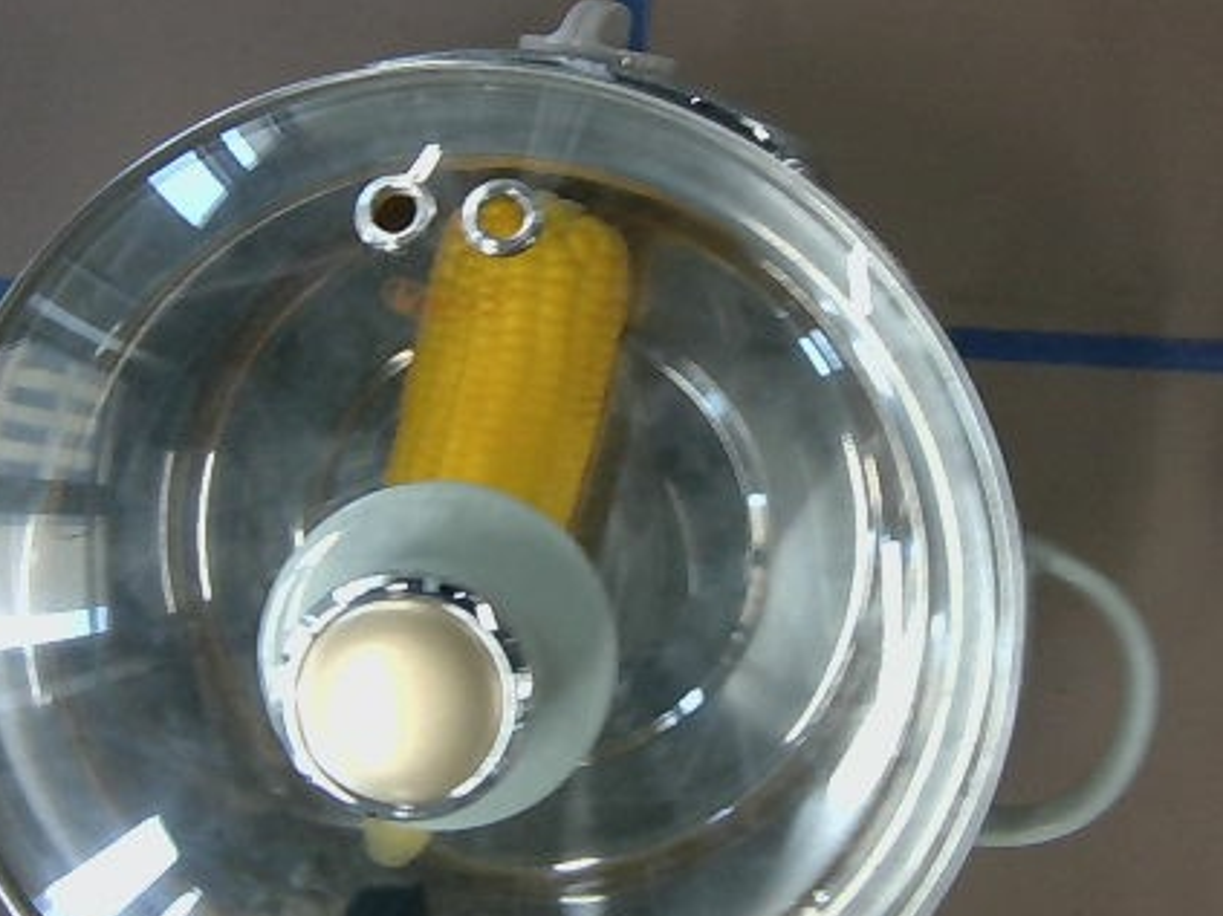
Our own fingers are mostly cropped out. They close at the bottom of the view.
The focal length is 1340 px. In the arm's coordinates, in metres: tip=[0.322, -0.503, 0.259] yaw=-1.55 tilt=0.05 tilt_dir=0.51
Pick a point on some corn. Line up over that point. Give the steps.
Corn: pixel (518, 336)
Where the gripper would land: (791, 580)
Offset right in the picture: about -0.066 m
Offset up in the picture: about 0.069 m
Picture right, in the arm's axes = (cos(yaw), sin(yaw)) = (cos(-1.55), sin(-1.55)) = (0.021, -1.000)
Picture up, in the arm's axes = (-sin(yaw), cos(yaw)) = (1.000, 0.021)
Move = offset right * picture right + offset up * picture up = -0.066 * (0.021, -1.000) + 0.069 * (1.000, 0.021) = (0.068, 0.067) m
Target = tip + move = (0.322, -0.503) + (0.068, 0.067) = (0.390, -0.436) m
Length of the move = sqrt(0.068^2 + 0.067^2) = 0.095 m
Lined up before the move (within 0.02 m)? 0.095 >= 0.02, so no
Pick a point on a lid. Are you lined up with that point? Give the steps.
Lid: pixel (709, 631)
Where the gripper would land: (791, 580)
Offset right in the picture: about -0.023 m
Offset up in the picture: about -0.016 m
Picture right, in the arm's axes = (cos(yaw), sin(yaw)) = (cos(-1.55), sin(-1.55)) = (0.021, -1.000)
Picture up, in the arm's axes = (-sin(yaw), cos(yaw)) = (1.000, 0.021)
Move = offset right * picture right + offset up * picture up = -0.023 * (0.021, -1.000) + (-0.016) * (1.000, 0.021) = (-0.016, 0.023) m
Target = tip + move = (0.322, -0.503) + (-0.016, 0.023) = (0.306, -0.480) m
Length of the move = sqrt((-0.016)^2 + 0.023^2) = 0.028 m
Lined up (within 0.02 m)? 0.028 >= 0.02, so no
